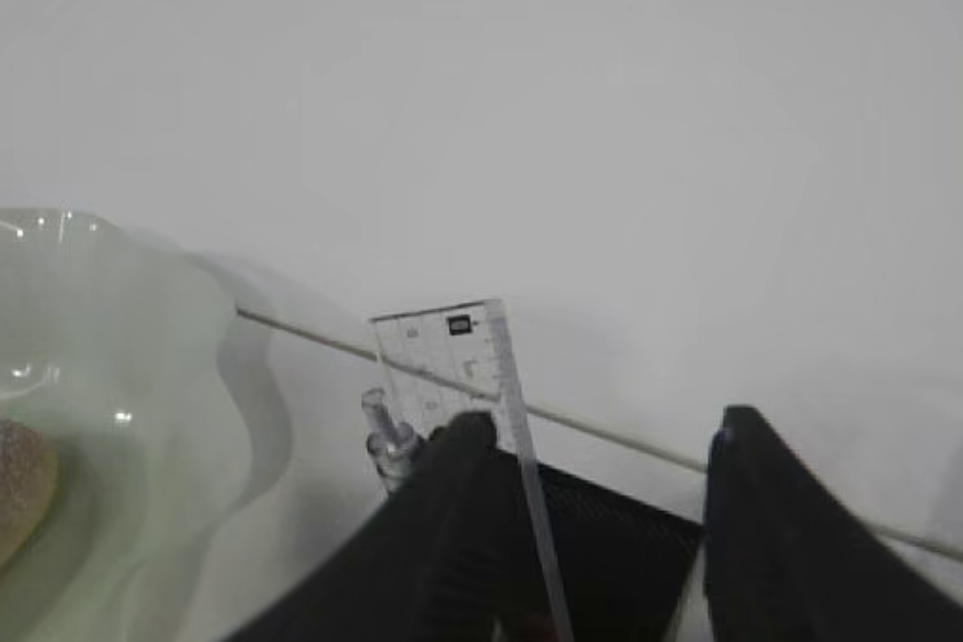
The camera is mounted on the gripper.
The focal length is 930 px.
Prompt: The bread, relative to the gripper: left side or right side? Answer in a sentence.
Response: To line up with the bread, the gripper must shift left.

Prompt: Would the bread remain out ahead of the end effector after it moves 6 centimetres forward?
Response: Yes

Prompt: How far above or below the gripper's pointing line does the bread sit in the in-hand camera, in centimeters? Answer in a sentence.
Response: The gripper's vertical error to the bread, expressed in its own frame, is 12.0 centimetres down.

